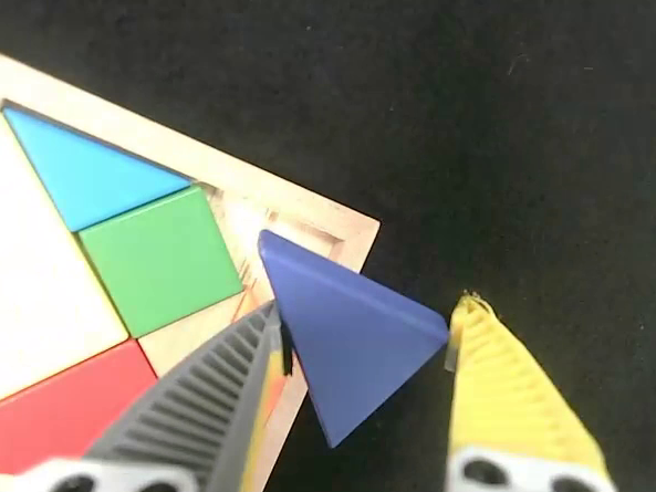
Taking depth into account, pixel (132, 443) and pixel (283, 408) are 8.9 centimeters apart.
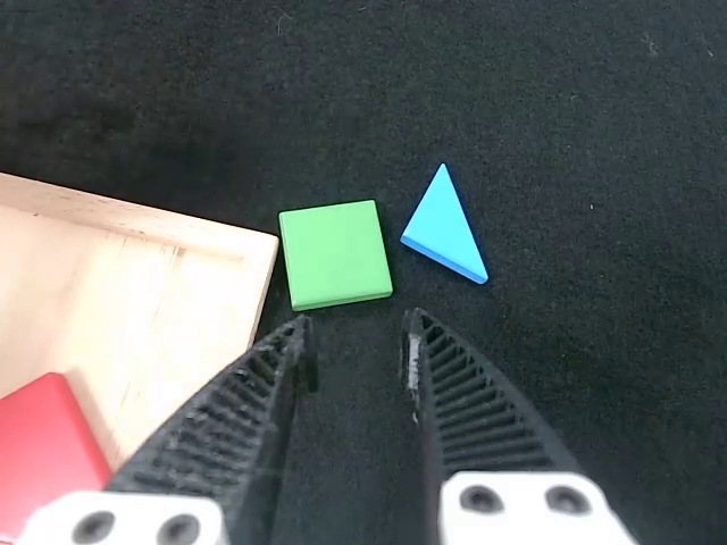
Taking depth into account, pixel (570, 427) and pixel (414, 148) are 11.8 centimeters apart.
